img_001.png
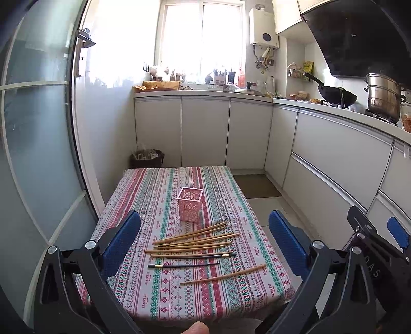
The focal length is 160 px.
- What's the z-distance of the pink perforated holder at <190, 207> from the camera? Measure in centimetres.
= 51.5
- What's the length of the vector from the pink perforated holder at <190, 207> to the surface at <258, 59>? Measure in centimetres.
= 185.6
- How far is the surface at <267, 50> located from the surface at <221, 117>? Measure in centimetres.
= 114.7
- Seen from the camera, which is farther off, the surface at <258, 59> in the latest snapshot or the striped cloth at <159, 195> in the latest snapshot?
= surface at <258, 59> in the latest snapshot
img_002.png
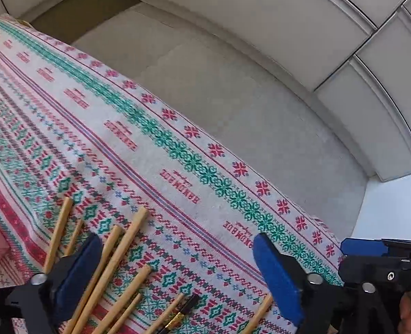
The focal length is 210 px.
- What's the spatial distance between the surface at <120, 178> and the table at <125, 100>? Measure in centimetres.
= 7.7
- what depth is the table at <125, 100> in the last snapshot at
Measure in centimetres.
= 18.8
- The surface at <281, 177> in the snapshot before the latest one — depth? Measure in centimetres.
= 119.3
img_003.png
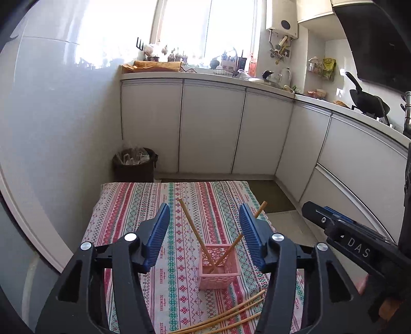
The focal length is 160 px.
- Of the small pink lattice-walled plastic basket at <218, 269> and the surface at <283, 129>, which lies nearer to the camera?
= small pink lattice-walled plastic basket at <218, 269>
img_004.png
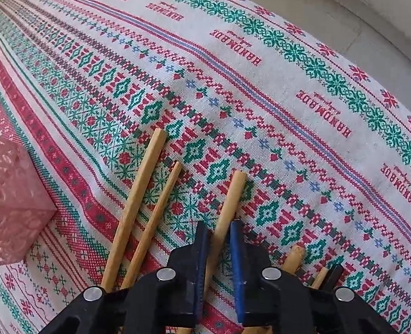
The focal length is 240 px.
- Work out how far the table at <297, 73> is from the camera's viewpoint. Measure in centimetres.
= 13.5
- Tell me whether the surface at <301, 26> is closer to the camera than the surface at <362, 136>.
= no
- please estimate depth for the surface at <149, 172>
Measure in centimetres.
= 13.2
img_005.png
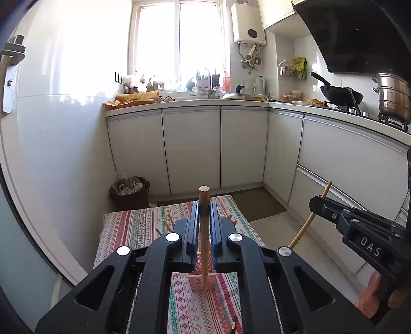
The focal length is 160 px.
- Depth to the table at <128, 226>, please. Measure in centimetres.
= 57.1
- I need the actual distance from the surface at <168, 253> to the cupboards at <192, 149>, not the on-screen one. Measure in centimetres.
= 107.8
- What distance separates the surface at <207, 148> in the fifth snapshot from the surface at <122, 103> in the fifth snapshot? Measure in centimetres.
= 68.7
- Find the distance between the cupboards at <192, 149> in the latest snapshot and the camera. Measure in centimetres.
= 112.5
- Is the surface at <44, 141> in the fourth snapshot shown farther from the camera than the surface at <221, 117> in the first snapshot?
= no
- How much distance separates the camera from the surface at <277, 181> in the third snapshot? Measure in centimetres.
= 127.9
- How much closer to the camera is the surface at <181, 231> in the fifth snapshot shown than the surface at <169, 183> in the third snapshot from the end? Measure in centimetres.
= 54.3
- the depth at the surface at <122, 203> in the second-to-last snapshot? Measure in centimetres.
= 13.5
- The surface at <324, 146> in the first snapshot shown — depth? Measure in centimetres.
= 70.2
